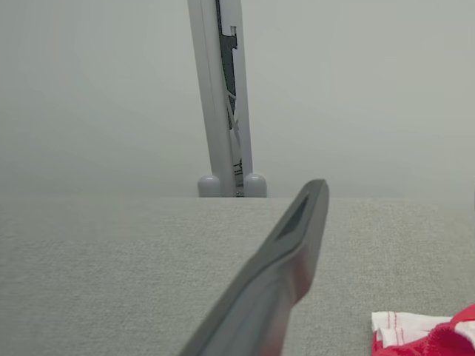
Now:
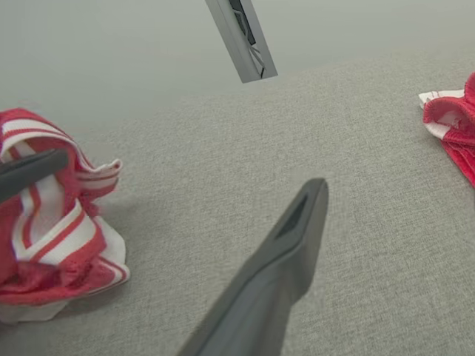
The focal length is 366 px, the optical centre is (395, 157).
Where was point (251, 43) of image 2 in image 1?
[233, 128]
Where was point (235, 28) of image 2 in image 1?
[222, 117]
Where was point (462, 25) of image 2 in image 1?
[455, 169]
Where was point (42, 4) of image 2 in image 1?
[27, 45]
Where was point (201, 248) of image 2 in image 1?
out of view
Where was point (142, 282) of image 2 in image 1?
out of view
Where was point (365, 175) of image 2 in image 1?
out of view
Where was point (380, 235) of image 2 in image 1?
out of view
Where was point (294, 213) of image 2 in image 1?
on the gripper
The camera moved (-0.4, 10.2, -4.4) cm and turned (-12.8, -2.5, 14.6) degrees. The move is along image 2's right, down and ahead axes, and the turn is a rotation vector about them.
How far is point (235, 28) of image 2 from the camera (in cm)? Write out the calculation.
Same point in image 1: (222, 117)
Lens distortion: small
With the camera's turn undone = (222, 117) rotated by (12.8, 2.5, -14.6) degrees = (220, 78)
Shift in y = 78 - 28 = 50 px
Pixels from centre = 78 - 157 = -79 px
Depth = (focal length * move down - pixels from centre * move ahead) / shift = (366 * 10.2 - (-79) * (-4.4)) / 50 = (3733.2 - 347.6) / 50 = 3385.6 / 50 = 67.7 cm
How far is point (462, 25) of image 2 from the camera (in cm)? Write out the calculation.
Same point in image 1: (455, 169)
Lens distortion: small
With the camera's turn undone = (455, 169) rotated by (12.8, 2.5, -14.6) degrees = (463, 69)
Shift in y = 69 - 25 = 44 px
Pixels from centre = 69 - 157 = -88 px
Depth = (focal length * move down - pixels from centre * move ahead) / shift = (366 * 10.2 - (-88) * (-4.4)) / 44 = (3733.2 - 387.2) / 44 = 3346 / 44 = 76.0 cm
